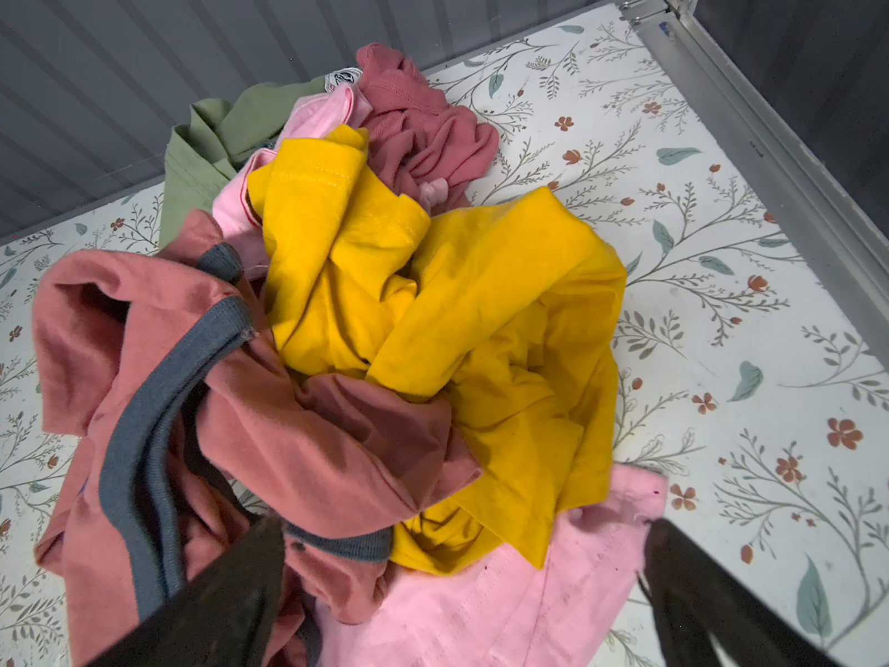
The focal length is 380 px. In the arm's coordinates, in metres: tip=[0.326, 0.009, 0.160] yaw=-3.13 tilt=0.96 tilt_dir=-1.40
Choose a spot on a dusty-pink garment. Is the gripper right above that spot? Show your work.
Dusty-pink garment: pixel (504, 615)
Spot straight below the gripper: (513, 534)
Gap right in the picture ≈ -0.007 m
Gap up in the picture ≈ -0.036 m
Picture right, in the arm's axes = (cos(yaw), sin(yaw)) = (cos(-3.13), sin(-3.13)) = (-1.000, -0.012)
Picture up, in the arm's axes = (-sin(yaw), cos(yaw)) = (0.012, -1.000)
Move = gap right * picture right + gap up * picture up = -0.007 * (-1.000, -0.012) + (-0.036) * (0.012, -1.000) = (0.007, 0.036) m
Target = tip + move = (0.326, 0.009) + (0.007, 0.036) = (0.333, 0.045) m
Length of the move = sqrt(0.007^2 + 0.036^2) = 0.037 m
Lined up (within 0.02 m)? 0.037 >= 0.02, so no
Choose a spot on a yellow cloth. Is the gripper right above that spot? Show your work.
Yellow cloth: pixel (486, 323)
Spot straight below the gripper: (513, 534)
Gap right in the picture ≈ -0.003 m
Gap up in the picture ≈ 0.094 m
Picture right, in the arm's axes = (cos(yaw), sin(yaw)) = (cos(-3.13), sin(-3.13)) = (-1.000, -0.012)
Picture up, in the arm's axes = (-sin(yaw), cos(yaw)) = (0.012, -1.000)
Move = gap right * picture right + gap up * picture up = -0.003 * (-1.000, -0.012) + 0.094 * (0.012, -1.000) = (0.004, -0.094) m
Target = tip + move = (0.326, 0.009) + (0.004, -0.094) = (0.330, -0.085) m
Length of the move = sqrt(0.004^2 + (-0.094)^2) = 0.094 m
Lined up (within 0.02 m)? 0.094 >= 0.02, so no
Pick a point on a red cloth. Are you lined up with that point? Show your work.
Red cloth: pixel (430, 142)
Spot straight below the gripper: (513, 534)
Gap right in the picture ≈ -0.047 m
Gap up in the picture ≈ 0.267 m
Picture right, in the arm's axes = (cos(yaw), sin(yaw)) = (cos(-3.13), sin(-3.13)) = (-1.000, -0.012)
Picture up, in the arm's axes = (-sin(yaw), cos(yaw)) = (0.012, -1.000)
Move = gap right * picture right + gap up * picture up = -0.047 * (-1.000, -0.012) + 0.267 * (0.012, -1.000) = (0.050, -0.266) m
Target = tip + move = (0.326, 0.009) + (0.050, -0.266) = (0.376, -0.257) m
Length of the move = sqrt(0.050^2 + (-0.266)^2) = 0.271 m
Lined up (within 0.02 m)? 0.271 >= 0.02, so no
